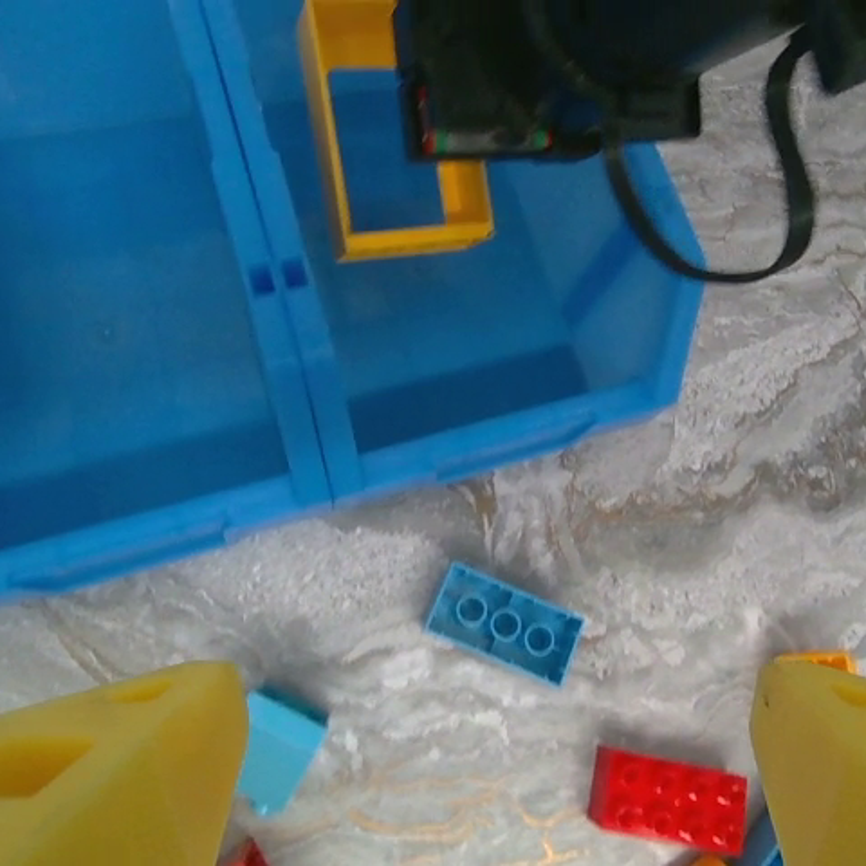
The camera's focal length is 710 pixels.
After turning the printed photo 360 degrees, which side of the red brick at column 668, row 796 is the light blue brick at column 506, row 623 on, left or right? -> left
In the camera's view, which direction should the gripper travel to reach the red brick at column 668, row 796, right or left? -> right
